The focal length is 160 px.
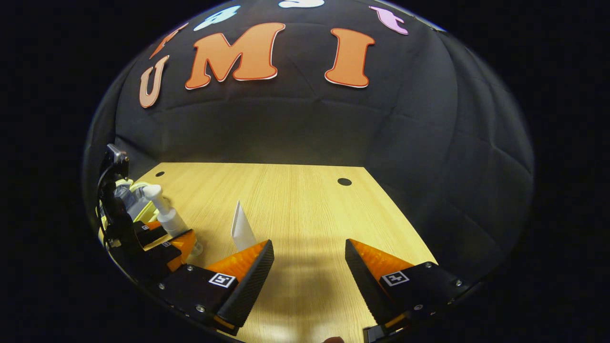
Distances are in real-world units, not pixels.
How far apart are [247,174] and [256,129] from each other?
0.188 m

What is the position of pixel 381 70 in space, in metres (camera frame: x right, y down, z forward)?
(0.274, -0.433, 0.372)

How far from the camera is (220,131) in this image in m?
0.495

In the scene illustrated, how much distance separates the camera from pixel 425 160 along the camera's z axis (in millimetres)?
476

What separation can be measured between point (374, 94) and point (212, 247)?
27.80 inches

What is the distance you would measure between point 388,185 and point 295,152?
46.8 centimetres

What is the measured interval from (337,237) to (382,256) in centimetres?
22.5

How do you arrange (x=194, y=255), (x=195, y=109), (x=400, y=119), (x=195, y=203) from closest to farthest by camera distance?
(x=194, y=255)
(x=195, y=203)
(x=195, y=109)
(x=400, y=119)

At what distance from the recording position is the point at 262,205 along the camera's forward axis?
400 mm

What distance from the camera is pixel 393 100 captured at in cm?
45.0

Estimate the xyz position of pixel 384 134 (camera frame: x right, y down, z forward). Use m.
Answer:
(0.323, -0.192, 0.546)

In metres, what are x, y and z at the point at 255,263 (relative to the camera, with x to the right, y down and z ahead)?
(-0.040, 0.078, 0.099)

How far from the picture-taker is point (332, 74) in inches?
15.46

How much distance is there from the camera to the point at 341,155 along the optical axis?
0.606 metres

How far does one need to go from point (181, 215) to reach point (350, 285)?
0.458m

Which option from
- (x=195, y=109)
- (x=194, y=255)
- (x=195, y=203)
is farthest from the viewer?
(x=195, y=109)

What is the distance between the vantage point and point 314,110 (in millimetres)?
478

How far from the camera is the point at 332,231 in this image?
1.077 feet

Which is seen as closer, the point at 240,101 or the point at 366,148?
the point at 240,101

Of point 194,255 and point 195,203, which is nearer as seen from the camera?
point 194,255

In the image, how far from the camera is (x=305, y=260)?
257 mm

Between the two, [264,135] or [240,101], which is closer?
[240,101]

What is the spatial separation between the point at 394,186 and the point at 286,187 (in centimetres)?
50.4
